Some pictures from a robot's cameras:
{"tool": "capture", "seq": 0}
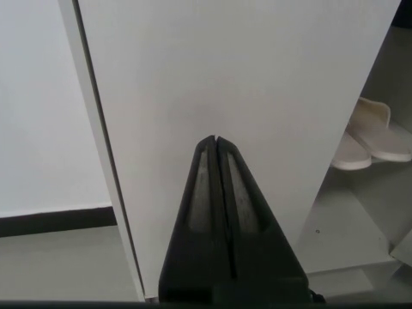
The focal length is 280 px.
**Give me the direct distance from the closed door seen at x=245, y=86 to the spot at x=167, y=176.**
0.148 m

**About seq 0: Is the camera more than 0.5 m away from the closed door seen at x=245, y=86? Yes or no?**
no

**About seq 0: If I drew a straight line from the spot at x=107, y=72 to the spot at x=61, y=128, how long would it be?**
0.404 m

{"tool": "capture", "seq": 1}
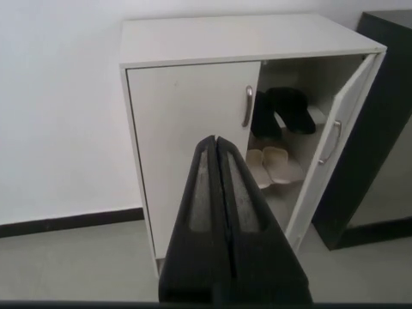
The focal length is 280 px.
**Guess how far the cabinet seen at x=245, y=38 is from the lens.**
0.635 m

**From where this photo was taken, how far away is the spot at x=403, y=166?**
0.918 m

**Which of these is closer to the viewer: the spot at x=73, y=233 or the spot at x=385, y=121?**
the spot at x=385, y=121

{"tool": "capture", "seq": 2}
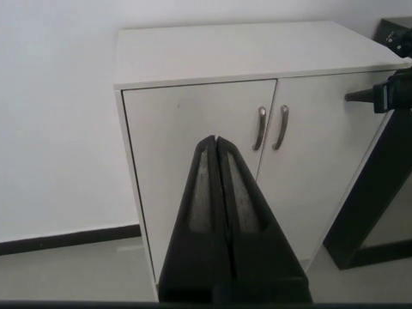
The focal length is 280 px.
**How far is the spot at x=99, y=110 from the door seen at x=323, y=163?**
0.604 m

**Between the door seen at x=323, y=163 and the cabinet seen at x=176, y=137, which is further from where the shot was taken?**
the door

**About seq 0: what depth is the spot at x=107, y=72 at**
0.254 m

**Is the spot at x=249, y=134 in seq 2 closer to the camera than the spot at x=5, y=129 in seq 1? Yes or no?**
yes

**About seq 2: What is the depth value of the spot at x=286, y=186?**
0.715 m

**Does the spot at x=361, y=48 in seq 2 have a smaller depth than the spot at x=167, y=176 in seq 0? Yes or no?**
no

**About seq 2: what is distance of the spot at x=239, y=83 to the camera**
0.489 m

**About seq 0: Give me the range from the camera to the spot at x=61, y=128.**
0.591 m

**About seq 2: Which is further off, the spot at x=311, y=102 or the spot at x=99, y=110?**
the spot at x=99, y=110

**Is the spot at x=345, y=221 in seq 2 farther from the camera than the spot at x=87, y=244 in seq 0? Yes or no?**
yes

